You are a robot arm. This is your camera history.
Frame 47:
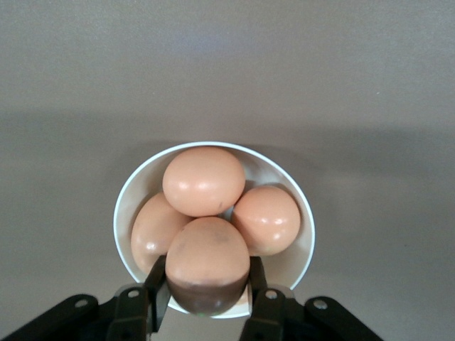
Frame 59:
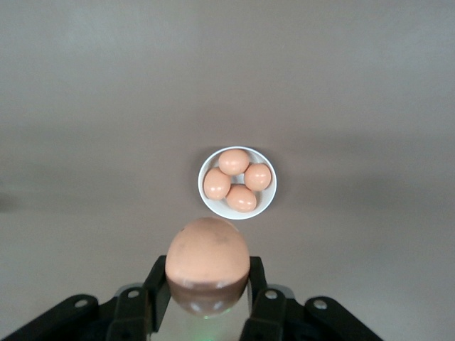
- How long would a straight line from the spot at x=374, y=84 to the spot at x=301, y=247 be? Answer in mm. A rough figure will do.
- 299 mm
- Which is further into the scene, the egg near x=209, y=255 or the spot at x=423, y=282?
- The spot at x=423, y=282
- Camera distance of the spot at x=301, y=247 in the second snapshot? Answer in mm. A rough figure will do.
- 508 mm
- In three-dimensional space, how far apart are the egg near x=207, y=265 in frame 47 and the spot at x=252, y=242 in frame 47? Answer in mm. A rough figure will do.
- 37 mm
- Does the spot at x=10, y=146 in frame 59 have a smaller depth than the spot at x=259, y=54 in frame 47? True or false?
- False
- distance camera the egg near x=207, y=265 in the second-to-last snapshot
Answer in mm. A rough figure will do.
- 133 mm
